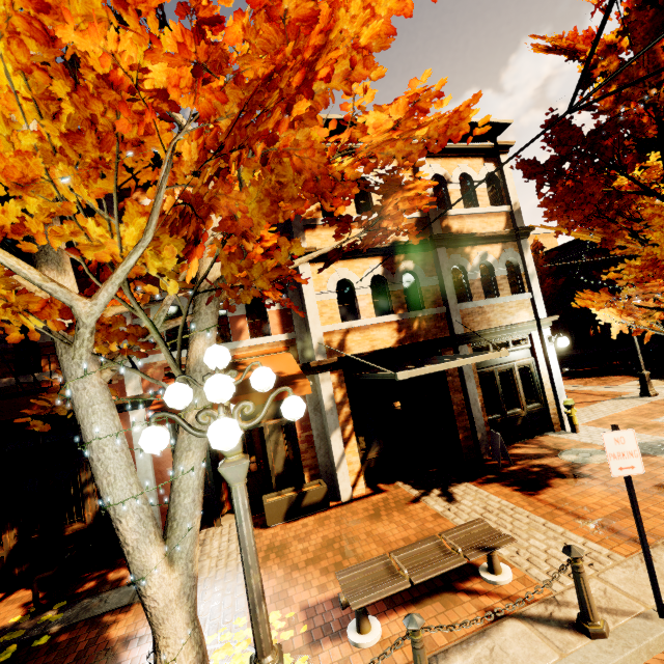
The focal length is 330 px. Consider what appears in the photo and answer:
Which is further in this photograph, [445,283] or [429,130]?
[445,283]

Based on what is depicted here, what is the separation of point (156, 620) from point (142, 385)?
5419 mm

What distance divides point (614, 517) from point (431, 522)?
2.95 metres

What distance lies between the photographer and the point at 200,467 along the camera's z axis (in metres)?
3.71

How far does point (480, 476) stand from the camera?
311 inches

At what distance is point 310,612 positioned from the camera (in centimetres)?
461

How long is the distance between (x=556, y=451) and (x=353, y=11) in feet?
32.6

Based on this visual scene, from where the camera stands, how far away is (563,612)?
12.6ft

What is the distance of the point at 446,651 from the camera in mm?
3643

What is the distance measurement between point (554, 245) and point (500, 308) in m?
42.8

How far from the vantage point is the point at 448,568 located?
4.12 m

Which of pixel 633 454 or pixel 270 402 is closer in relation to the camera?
pixel 270 402

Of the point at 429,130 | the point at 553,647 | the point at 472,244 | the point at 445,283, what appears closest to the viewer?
the point at 429,130

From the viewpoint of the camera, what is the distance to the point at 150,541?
10.8 feet

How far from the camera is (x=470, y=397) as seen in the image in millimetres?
9078

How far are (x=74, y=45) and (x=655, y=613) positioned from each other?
7.43 m

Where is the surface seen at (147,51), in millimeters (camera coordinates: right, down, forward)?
(-1100, -1677, 1983)

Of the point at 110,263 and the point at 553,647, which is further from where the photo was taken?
the point at 553,647

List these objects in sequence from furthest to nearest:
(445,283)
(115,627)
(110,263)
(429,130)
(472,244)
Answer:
(472,244) > (445,283) > (115,627) > (429,130) > (110,263)

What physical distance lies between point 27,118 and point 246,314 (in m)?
6.34

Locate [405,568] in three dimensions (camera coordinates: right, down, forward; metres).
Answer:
(0.95, 3.07, 4.32)

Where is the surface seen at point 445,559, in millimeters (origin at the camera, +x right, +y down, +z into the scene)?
(1462, 2931, 4273)

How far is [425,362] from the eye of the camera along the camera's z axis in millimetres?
8180
